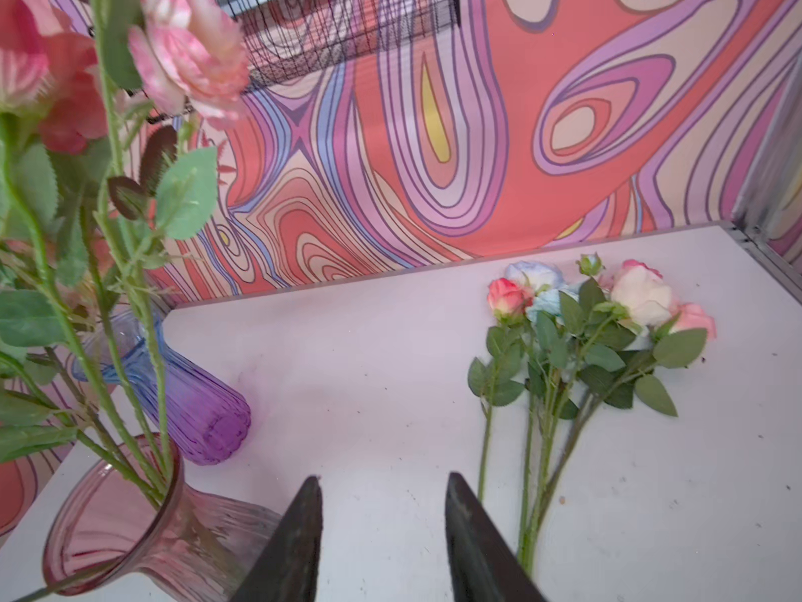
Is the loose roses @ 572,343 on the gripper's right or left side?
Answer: That's right.
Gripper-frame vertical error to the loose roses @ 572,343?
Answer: Shift 148 mm down.
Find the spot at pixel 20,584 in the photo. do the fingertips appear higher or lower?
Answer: In the photo, the fingertips appear higher than the spot at pixel 20,584.
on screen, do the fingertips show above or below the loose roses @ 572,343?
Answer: The fingertips appear below the loose roses @ 572,343 in the picture.
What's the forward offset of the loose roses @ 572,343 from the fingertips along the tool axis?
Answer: That'd be 288 mm.
